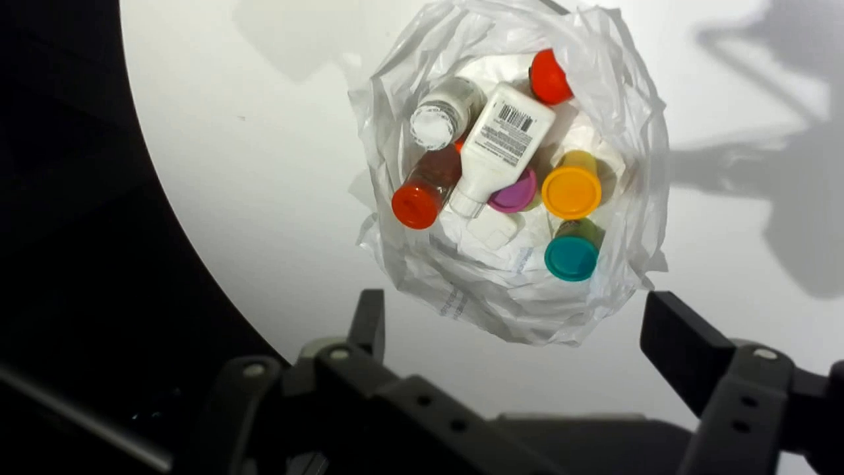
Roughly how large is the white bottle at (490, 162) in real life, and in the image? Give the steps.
True size ≈ 12.2 cm
Opposite edges: (461, 215), (528, 97)
Size in pixels = √((528 − 461)² + (215 − 97)²) = 136 px
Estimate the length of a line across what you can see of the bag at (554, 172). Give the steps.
True size ≈ 26.9 cm
Opposite edges: (370, 172), (666, 172)
Size in pixels = 666 − 370 = 296 px
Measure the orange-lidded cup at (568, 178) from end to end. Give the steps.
True size ≈ 6.1 cm
Opposite edges: (564, 154), (576, 219)
Size in pixels = √((576 − 564)² + (219 − 154)²) = 66 px
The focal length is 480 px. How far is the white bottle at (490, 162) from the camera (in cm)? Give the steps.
Depth = focal length × true size ÷ size in pixels = 480 × 12.2 ÷ 136 = 43.1 cm
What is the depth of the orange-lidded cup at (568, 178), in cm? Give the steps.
Depth = focal length × true size ÷ size in pixels = 480 × 6.1 ÷ 66 = 44.4 cm
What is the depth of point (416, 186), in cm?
42.3
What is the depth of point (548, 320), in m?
0.526
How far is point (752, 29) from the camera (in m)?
0.364
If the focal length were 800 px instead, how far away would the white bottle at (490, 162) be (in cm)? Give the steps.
Depth = focal length × true size ÷ size in pixels = 800 × 12.2 ÷ 136 = 71.8 cm
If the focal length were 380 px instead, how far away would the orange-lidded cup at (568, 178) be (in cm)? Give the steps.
Depth = focal length × true size ÷ size in pixels = 380 × 6.1 ÷ 66 = 35.1 cm
